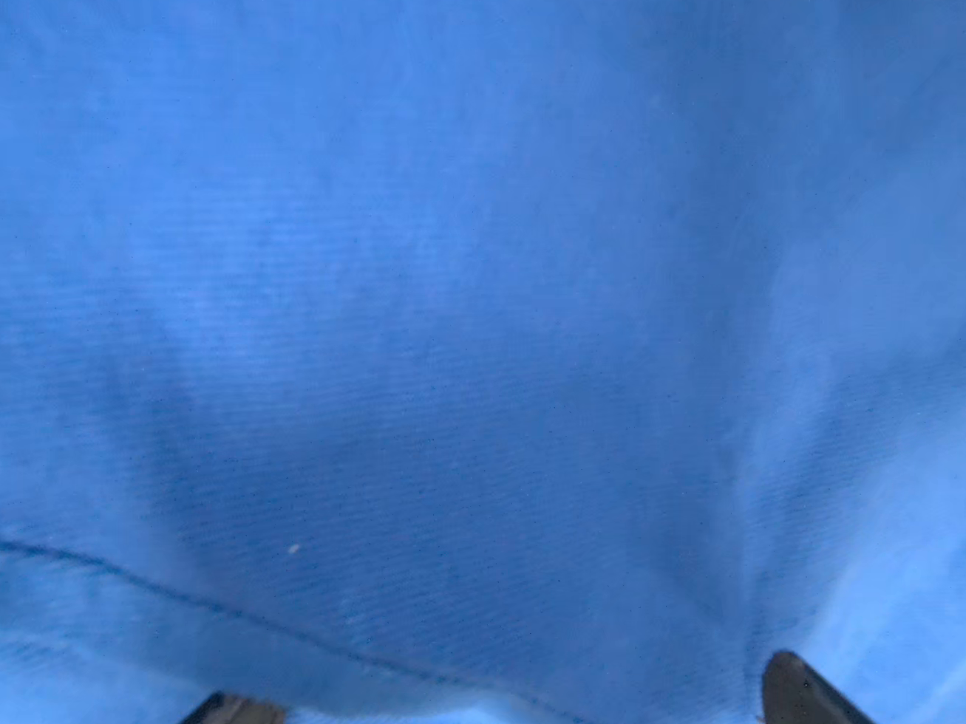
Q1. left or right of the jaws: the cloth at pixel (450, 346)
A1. Left

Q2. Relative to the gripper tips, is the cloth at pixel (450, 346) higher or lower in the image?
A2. Higher

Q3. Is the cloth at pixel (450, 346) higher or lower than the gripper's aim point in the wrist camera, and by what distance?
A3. Up 5.8 centimetres

